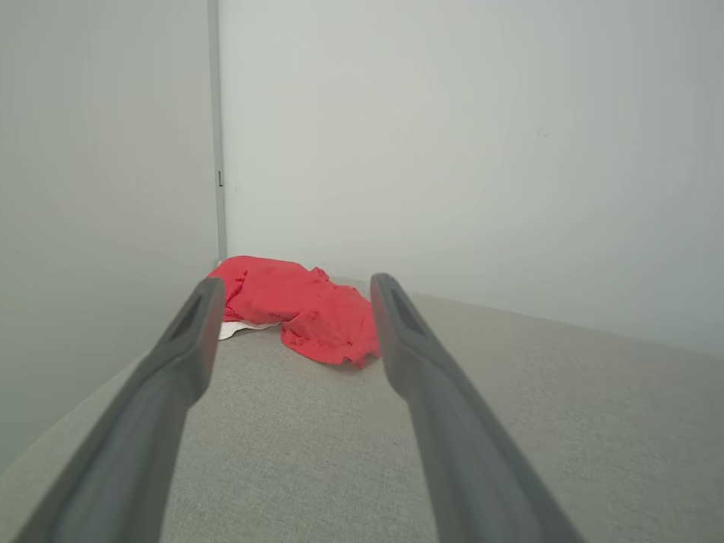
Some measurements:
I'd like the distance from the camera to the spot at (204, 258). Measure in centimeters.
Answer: It's 83.1 cm away.
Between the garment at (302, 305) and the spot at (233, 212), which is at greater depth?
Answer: The spot at (233, 212).
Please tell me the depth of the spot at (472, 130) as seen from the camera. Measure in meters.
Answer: Somewhere near 0.684 m.
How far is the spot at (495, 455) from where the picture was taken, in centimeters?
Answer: It's roughly 6.0 cm from the lens.
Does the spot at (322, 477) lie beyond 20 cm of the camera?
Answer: yep
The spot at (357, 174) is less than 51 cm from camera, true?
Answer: nope
